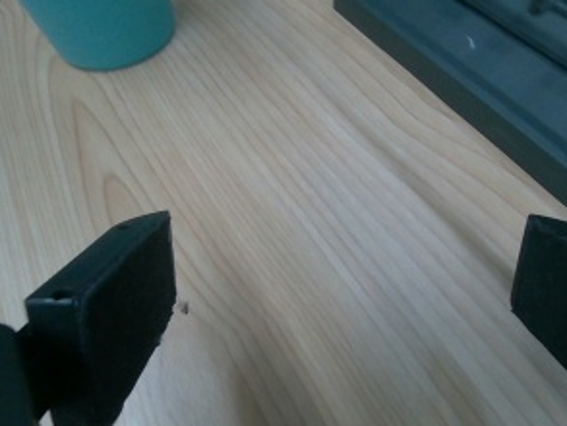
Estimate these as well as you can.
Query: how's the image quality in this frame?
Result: Soft and a bit grainy
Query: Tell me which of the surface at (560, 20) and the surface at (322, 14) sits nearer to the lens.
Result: Between the surface at (560, 20) and the surface at (322, 14), the one more in the foreground is the surface at (560, 20).
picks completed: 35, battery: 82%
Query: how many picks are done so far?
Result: 35 picks have been completed.
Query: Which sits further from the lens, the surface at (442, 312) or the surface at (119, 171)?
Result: Between the surface at (119, 171) and the surface at (442, 312), the greater distance from the camera belongs to the surface at (119, 171).
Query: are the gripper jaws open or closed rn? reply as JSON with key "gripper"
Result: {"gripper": "open"}
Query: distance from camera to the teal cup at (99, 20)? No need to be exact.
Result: The teal cup at (99, 20) is at a depth of 18 centimeters.
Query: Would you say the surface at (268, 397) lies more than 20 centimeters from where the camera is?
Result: No
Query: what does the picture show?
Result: A wood-grain surface seen between two black gripper fingers, with the bottom of a teal cup-like object at the top left and part of a dark grey object at the top right.
